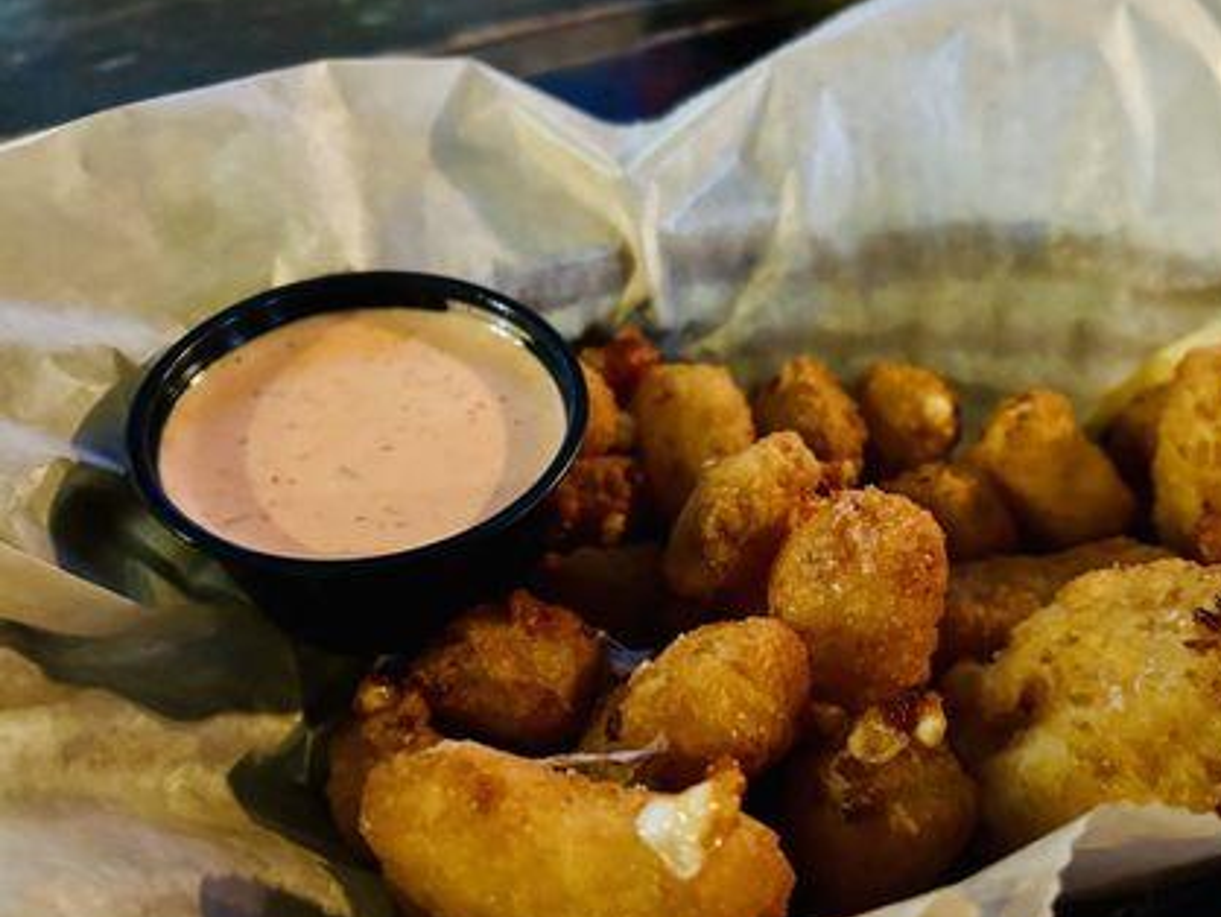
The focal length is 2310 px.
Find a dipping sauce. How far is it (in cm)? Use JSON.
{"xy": [360, 433], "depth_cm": 33.9}
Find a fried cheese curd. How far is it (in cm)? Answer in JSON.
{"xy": [573, 865], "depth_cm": 27.8}
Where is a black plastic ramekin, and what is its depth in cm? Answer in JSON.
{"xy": [395, 576], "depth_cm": 31.1}
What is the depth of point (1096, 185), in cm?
38.7
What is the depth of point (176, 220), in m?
0.35
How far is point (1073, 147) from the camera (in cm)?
38.7
